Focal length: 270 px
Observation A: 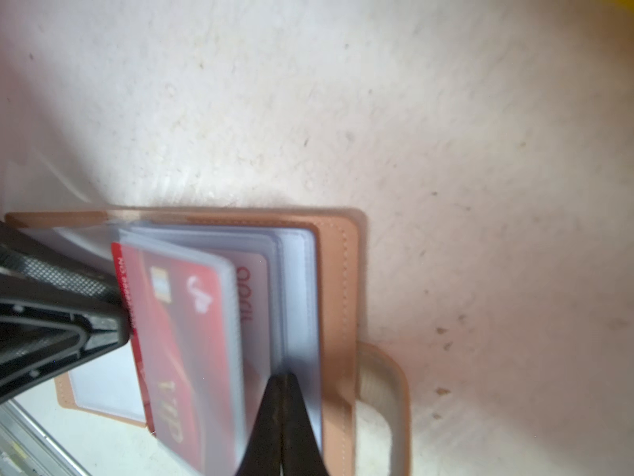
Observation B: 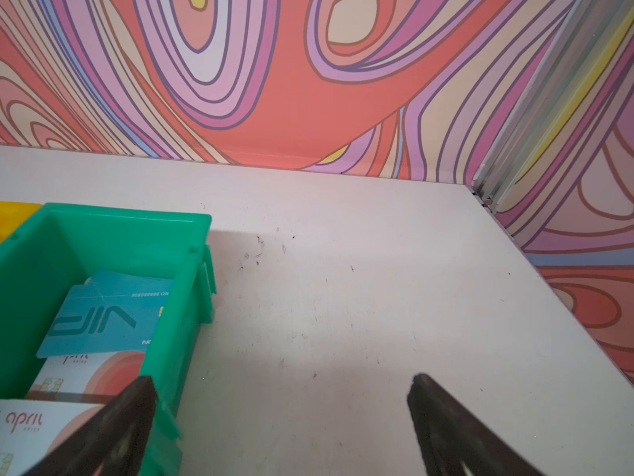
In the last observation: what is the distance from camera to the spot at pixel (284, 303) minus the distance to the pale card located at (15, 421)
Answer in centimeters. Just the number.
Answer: 11.2
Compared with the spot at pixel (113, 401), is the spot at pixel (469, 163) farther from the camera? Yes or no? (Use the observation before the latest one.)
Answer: No
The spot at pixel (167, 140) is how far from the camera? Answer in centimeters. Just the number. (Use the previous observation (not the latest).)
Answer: 8.4
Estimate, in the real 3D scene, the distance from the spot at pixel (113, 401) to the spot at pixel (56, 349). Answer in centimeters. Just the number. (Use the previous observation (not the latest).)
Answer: 5.6
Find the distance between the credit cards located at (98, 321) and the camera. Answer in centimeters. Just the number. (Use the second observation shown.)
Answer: 16.9
